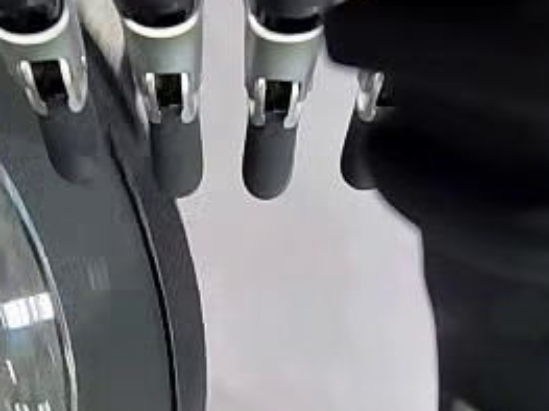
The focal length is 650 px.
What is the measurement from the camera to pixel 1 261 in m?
0.30

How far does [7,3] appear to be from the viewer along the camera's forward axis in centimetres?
12.1

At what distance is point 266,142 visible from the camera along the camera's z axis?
171mm

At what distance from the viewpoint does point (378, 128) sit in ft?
0.25

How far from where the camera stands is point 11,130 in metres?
0.28

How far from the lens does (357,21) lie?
0.07 meters

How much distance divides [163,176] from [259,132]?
0.04m

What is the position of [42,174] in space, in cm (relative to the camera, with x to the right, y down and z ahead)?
(-9.7, -1.2, 27.9)

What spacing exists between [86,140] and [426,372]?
77.9cm

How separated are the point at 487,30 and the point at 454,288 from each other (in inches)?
1.13

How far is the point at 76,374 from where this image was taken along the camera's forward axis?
300 mm

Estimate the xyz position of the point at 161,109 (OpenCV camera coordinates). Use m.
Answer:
(-0.029, -0.024, 0.174)

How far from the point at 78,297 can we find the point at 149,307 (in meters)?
0.04

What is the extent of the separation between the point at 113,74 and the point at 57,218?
0.06m

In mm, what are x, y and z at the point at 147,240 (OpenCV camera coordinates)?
(-52, 15, 268)

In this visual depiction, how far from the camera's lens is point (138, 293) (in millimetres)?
276

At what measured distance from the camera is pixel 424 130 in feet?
0.23
